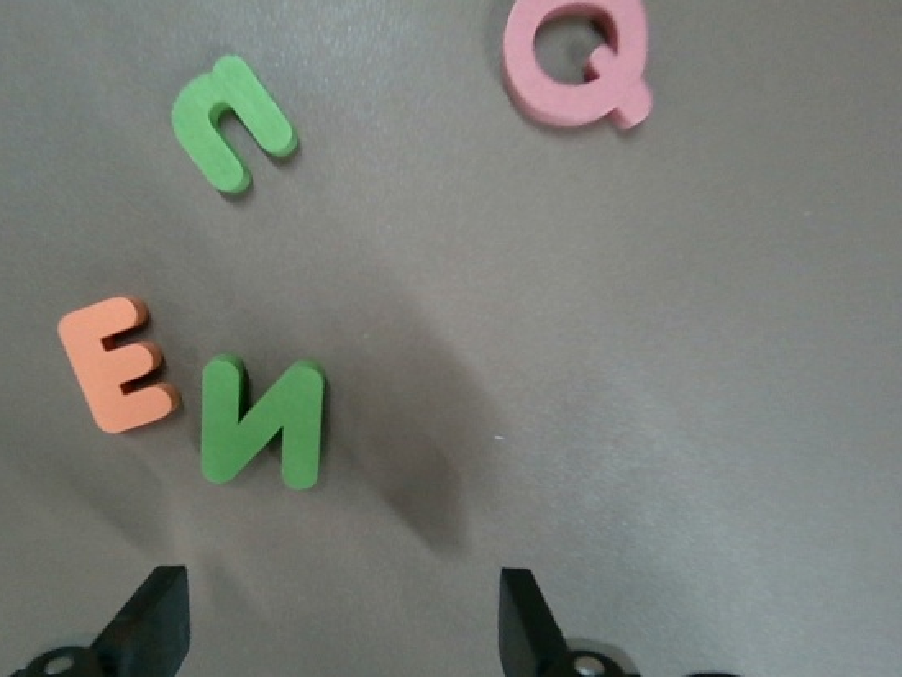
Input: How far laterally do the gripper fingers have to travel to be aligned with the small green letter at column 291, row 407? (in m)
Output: 0.012 m left
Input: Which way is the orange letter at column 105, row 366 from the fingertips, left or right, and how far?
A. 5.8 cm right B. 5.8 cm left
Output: B.
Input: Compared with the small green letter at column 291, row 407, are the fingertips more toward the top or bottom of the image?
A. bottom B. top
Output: A.
